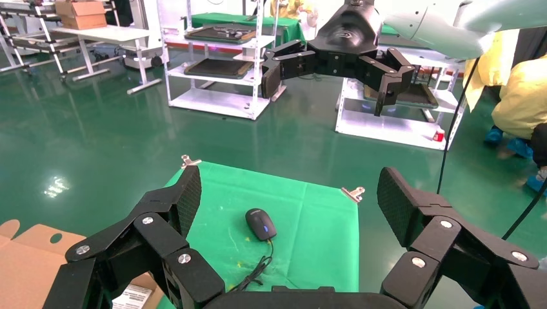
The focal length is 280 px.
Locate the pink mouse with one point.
Pink mouse not found.
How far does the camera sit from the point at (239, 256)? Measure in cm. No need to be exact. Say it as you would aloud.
Sixty-two centimetres.
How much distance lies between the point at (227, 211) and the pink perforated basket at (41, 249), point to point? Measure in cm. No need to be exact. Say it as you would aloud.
No pink perforated basket visible.
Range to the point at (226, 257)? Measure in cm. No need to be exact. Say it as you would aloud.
Sixty-two centimetres.
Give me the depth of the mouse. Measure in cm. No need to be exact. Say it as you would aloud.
Sixty-six centimetres.
